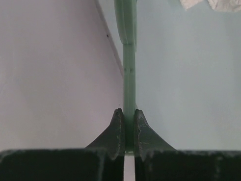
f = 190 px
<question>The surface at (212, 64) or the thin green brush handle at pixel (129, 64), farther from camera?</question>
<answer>surface at (212, 64)</answer>
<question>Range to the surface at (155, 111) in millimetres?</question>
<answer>342</answer>
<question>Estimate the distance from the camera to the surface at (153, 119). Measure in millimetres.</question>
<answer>354</answer>
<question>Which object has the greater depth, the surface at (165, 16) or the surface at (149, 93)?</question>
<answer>surface at (149, 93)</answer>
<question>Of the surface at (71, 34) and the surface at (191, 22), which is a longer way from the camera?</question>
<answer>surface at (71, 34)</answer>
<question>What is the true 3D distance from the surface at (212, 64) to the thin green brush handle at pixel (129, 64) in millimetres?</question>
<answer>165</answer>
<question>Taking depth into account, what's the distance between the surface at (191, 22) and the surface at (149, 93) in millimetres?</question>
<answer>141</answer>
